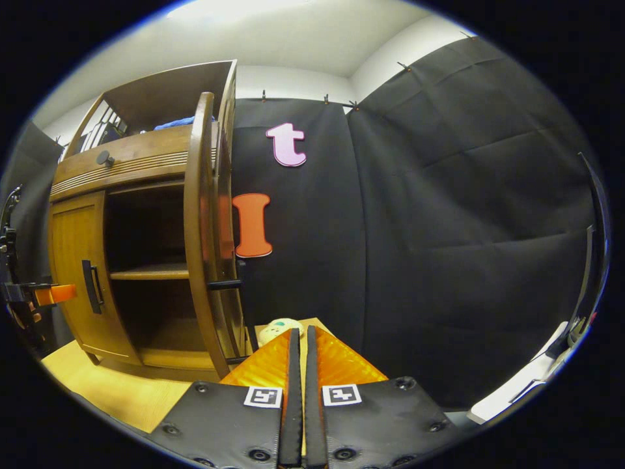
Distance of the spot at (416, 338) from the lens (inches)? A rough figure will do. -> 30 in
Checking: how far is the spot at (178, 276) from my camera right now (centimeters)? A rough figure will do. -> 37 cm
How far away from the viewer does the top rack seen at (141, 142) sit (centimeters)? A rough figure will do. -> 34 cm
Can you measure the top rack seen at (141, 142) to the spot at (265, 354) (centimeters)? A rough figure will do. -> 57 cm
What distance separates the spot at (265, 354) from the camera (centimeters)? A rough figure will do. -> 10 cm
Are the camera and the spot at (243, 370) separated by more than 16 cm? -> no
